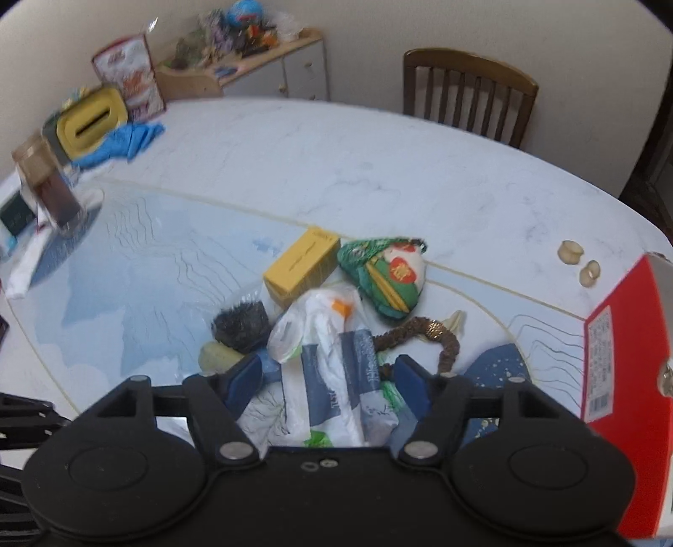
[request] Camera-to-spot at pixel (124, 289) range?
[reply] About 30 cm.
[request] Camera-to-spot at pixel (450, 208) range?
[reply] About 34 cm.
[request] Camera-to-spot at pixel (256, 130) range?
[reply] About 48 cm.
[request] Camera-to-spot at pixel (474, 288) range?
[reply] About 27 cm.
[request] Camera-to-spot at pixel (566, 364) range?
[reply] About 22 cm.
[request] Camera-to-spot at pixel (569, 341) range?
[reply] About 23 cm.
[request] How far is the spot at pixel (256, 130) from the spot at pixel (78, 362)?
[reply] Around 44 cm, point to point.
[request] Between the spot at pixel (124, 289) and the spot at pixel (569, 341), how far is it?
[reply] Roughly 47 cm in a straight line.
